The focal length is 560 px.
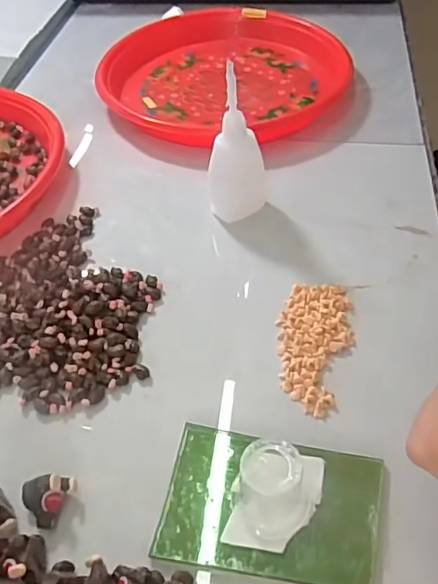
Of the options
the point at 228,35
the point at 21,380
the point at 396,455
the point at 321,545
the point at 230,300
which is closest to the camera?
the point at 321,545

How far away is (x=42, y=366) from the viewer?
333 mm

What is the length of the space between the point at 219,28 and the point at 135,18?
12.6 cm

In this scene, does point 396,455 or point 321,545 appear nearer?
point 321,545

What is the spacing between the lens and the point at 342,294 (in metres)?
0.362

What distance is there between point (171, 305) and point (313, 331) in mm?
96

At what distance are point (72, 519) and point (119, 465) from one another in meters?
0.034

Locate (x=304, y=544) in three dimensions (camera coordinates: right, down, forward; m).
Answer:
(0.040, 0.117, 0.259)

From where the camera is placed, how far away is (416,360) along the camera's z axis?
33.0cm

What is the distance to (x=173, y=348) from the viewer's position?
0.345 metres

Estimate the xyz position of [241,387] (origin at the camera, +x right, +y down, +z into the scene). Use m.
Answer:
(0.014, 0.055, 0.322)

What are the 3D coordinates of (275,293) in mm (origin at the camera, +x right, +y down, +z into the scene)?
(38, 1, 366)

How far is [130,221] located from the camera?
0.429m

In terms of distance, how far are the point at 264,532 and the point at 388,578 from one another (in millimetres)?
58

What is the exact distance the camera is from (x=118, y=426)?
0.314m

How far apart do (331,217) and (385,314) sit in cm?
9.7

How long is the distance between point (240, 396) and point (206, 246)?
0.126 m

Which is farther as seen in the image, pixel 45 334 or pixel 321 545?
pixel 45 334

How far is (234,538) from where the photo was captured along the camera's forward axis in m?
0.261

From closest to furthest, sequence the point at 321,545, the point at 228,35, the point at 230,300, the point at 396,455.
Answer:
the point at 321,545
the point at 396,455
the point at 230,300
the point at 228,35

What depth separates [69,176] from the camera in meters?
0.459

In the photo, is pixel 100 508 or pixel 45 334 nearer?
pixel 100 508

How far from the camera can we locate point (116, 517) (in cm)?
28.0
